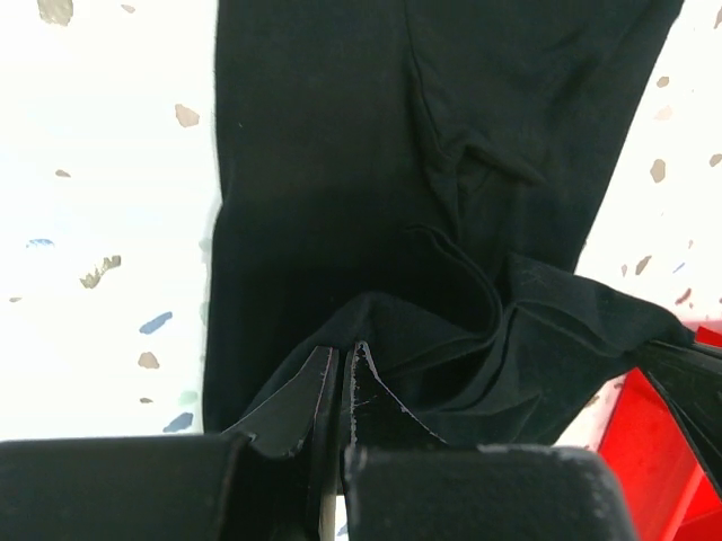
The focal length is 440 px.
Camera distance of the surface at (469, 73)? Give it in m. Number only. 0.212
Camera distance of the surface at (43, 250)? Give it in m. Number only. 0.174
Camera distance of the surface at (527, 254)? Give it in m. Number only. 0.266
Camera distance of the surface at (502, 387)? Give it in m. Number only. 0.193
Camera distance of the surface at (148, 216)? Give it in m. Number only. 0.185
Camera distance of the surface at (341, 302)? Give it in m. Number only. 0.229
